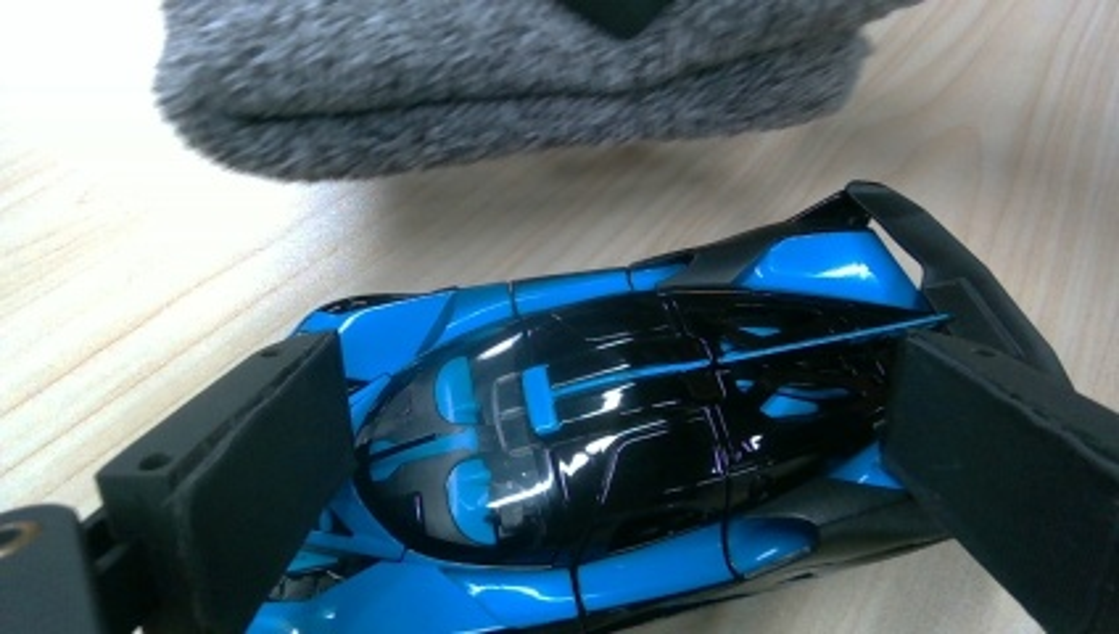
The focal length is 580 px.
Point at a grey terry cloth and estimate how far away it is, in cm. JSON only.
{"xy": [315, 88], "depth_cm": 10.7}
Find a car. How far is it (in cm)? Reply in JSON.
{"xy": [616, 418], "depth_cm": 9.0}
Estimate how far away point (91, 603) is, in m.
0.047
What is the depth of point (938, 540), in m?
0.092
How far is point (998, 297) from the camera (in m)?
0.107
